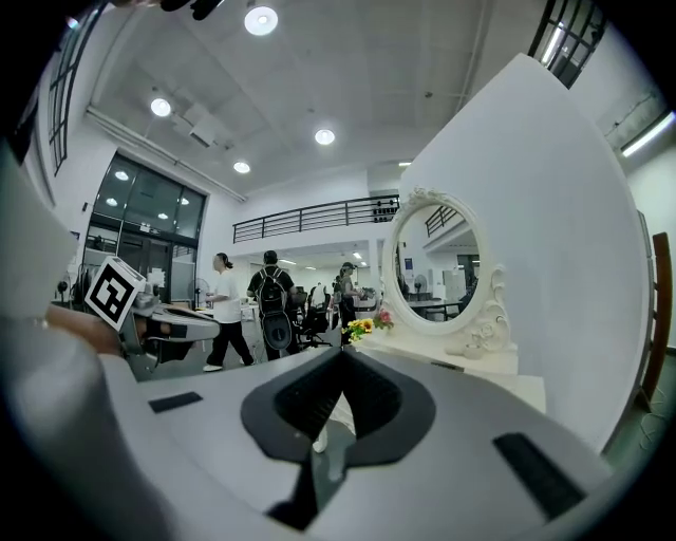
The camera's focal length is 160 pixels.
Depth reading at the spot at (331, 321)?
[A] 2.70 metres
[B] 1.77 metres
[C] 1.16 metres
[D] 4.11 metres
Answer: A
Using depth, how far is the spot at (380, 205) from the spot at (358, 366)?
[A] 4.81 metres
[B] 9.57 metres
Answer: A
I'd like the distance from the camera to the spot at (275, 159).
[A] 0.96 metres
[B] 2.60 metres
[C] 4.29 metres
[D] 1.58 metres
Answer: C
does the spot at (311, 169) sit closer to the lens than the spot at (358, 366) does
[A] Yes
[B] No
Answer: B
